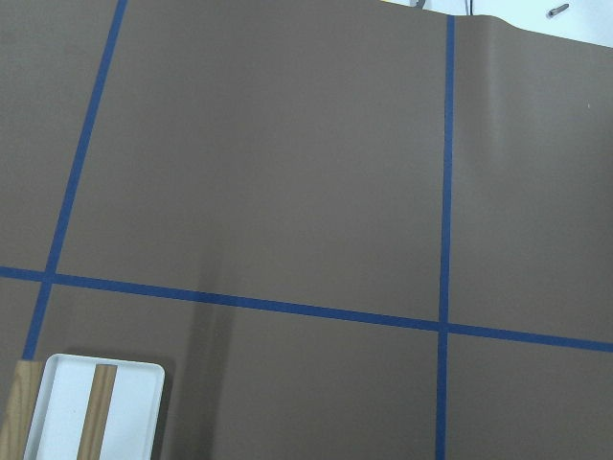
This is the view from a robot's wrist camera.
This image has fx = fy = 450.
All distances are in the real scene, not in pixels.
<question>How long would a straight line from the spot at 608,77 to the spot at 571,281 be? Reply in plain English.</question>
<answer>Somewhere around 28.9cm.</answer>
<question>How much more depth does the spot at 608,77 have than the spot at 52,107? Reply in plain English.</question>
<answer>Around 11.1cm deeper.</answer>
<question>Find the distance between the spot at 163,178 and the camera. Reply in plain English.</question>
<answer>The depth is 46.8cm.</answer>
<question>Along the viewing direction, how far away is the spot at 21,223? Reply in plain English.</question>
<answer>Approximately 43.8cm.</answer>
<question>Please tell me the depth of the spot at 389,369 as seen from the camera. Reply in plain English.</question>
<answer>About 45.0cm from the camera.</answer>
<question>Can you tell how far the spot at 571,281 is from the camera? Reply in plain English.</question>
<answer>Roughly 50.1cm from the viewpoint.</answer>
